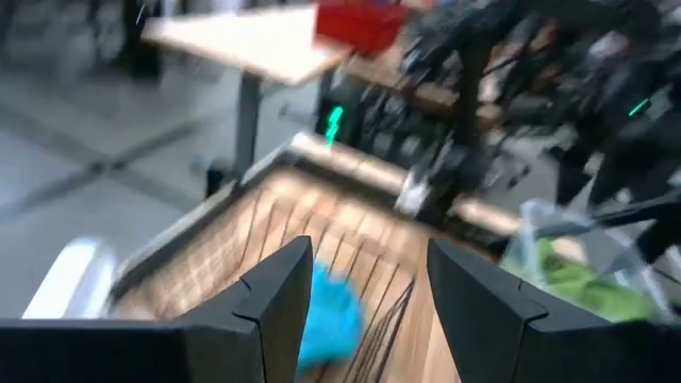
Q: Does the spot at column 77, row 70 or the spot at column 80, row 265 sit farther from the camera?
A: the spot at column 77, row 70
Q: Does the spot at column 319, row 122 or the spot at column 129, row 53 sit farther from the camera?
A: the spot at column 129, row 53
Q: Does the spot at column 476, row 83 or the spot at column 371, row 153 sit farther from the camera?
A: the spot at column 371, row 153
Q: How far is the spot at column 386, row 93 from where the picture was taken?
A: 1.64 metres
